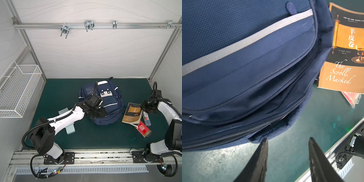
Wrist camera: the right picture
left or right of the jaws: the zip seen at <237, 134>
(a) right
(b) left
b
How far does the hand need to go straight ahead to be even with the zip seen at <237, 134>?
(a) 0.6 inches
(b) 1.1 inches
b
